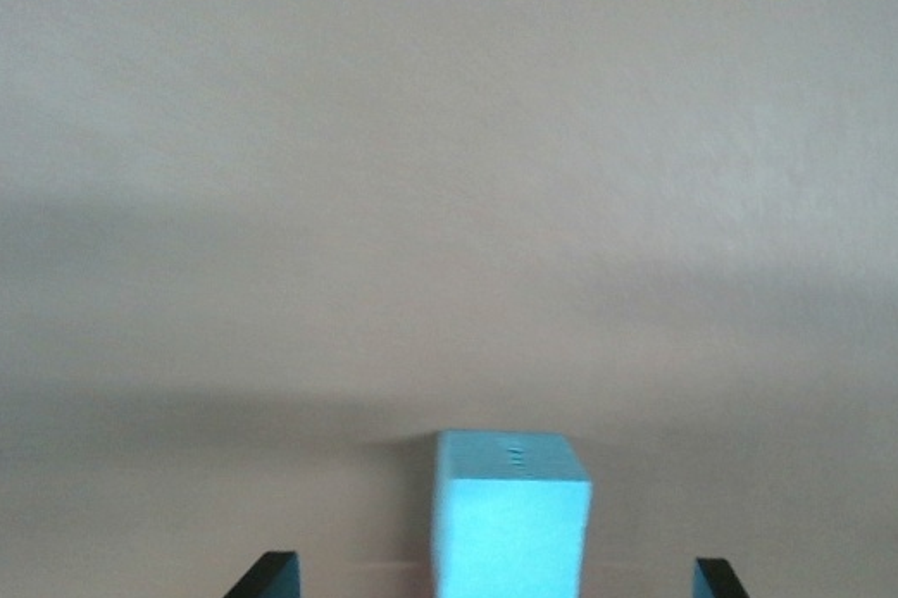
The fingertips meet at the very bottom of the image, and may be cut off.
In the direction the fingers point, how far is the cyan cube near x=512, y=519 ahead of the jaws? roughly 9.5 cm
